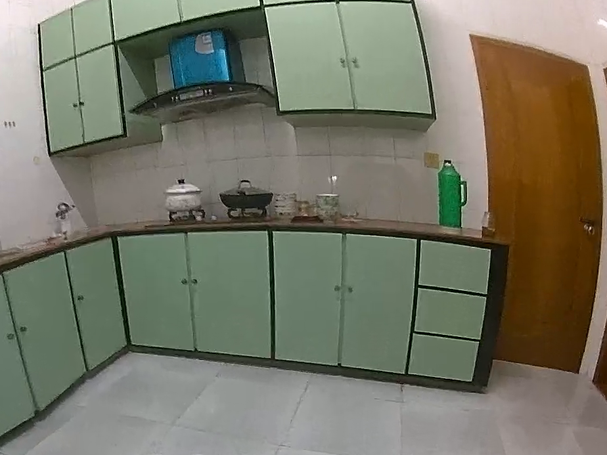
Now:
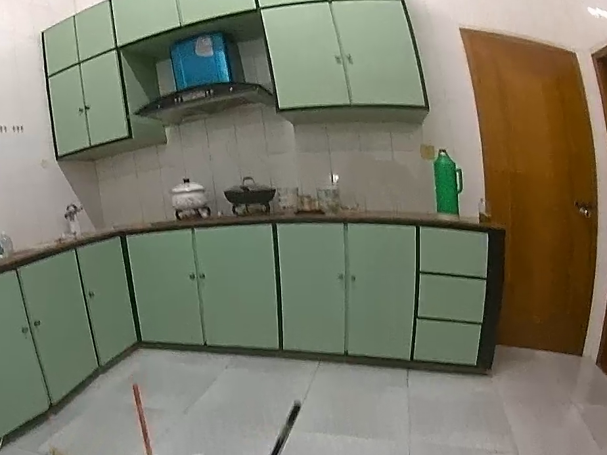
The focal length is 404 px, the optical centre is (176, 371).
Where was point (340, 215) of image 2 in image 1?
[339, 223]
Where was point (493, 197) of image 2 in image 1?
[497, 211]
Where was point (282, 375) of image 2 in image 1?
[273, 386]
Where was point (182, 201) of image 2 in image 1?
[176, 202]
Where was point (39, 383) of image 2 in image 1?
[25, 390]
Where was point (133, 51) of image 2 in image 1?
[131, 46]
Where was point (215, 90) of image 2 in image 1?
[213, 89]
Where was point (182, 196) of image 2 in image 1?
[176, 198]
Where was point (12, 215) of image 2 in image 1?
[1, 212]
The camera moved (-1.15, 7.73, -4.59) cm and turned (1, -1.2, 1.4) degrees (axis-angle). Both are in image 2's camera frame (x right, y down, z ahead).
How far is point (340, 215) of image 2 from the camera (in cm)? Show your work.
Same point in image 1: (339, 223)
Lens distortion: too large to triangulate
Depth: about 177.0 cm
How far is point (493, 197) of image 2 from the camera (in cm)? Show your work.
Same point in image 1: (497, 211)
Lens distortion: too large to triangulate
Depth: about 165.7 cm
